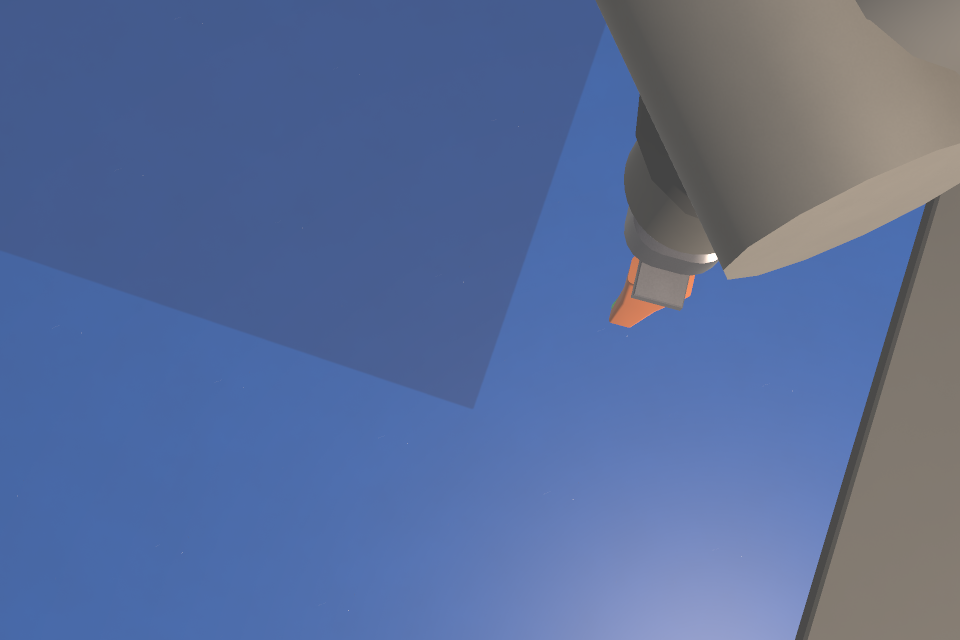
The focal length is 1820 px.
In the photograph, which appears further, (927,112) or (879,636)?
(879,636)

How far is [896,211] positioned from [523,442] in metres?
0.974

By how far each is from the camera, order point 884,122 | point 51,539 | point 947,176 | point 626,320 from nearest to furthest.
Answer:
point 884,122
point 947,176
point 626,320
point 51,539

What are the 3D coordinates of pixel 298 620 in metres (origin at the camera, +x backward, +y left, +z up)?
(-1.559, 0.156, -0.258)

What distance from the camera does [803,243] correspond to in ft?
2.013

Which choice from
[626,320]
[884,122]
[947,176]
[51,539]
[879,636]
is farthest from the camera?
[51,539]

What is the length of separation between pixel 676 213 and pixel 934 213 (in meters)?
0.333

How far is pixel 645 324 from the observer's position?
161.2cm

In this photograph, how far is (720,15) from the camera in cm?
56.9

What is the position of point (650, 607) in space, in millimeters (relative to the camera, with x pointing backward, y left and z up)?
(-1561, -147, -247)

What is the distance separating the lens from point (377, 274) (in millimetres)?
1621

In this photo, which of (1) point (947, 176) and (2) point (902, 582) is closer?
(1) point (947, 176)

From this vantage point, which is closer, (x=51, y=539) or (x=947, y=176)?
(x=947, y=176)

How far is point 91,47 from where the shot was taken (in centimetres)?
166.4

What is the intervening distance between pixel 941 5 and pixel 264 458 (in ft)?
3.626

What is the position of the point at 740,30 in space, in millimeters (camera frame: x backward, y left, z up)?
(-567, -81, 90)

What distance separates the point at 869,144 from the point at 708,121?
5.3 cm

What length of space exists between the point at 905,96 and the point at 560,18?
3.722ft

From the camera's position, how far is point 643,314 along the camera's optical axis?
0.828m

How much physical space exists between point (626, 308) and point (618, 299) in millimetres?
11

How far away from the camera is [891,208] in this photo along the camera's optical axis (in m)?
0.622

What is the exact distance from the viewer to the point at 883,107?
0.555 m

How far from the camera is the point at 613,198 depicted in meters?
1.635
